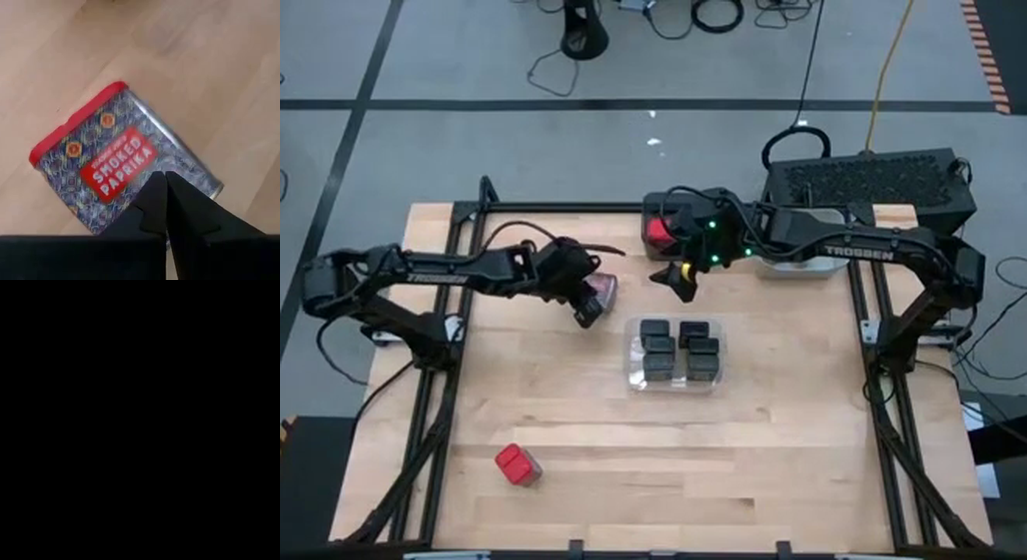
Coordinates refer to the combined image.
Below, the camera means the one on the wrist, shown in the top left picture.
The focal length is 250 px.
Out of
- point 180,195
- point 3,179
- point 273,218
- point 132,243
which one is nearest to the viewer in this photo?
point 132,243

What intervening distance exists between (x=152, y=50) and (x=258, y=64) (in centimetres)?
8.7

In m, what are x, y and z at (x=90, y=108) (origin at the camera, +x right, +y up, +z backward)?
(-0.025, 0.016, -0.130)

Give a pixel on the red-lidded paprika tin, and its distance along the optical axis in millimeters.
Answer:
(120,159), 127 millimeters

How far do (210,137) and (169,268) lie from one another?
0.091 meters

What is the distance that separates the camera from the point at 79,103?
172 millimetres

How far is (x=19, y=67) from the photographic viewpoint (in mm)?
171

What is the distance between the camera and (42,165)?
12.0cm

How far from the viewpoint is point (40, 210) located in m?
0.152

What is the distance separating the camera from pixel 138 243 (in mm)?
34

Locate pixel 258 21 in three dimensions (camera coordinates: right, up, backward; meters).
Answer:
(0.100, 0.100, -0.213)

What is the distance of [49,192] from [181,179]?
9.5 cm

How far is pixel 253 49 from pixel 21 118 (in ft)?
0.606

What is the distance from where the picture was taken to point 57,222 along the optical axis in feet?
0.498

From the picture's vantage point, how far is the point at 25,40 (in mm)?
177

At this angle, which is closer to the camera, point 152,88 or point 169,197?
point 169,197

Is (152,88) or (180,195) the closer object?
(180,195)

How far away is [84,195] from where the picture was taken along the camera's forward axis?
0.393ft
